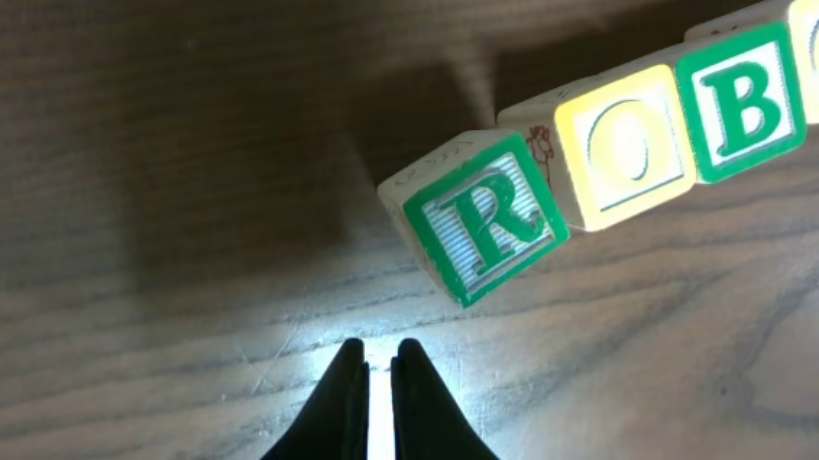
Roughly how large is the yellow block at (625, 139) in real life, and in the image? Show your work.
Physical size: about 2.9 cm
Edges: (610, 84), (644, 209)
Size in the image = sqrt((644 - 610)^2 + (209 - 84)^2) = 130 px
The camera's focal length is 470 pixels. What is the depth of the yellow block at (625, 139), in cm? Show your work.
Distance = focal length * physical size / size in the image = 470 * 2.9 / 130 = 10.5 cm
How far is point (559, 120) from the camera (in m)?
0.099
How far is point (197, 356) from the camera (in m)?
0.122
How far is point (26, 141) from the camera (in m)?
0.109
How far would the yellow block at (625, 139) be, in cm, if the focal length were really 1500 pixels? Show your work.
Distance = focal length * physical size / size in the image = 1500 * 2.9 / 130 = 33.5 cm
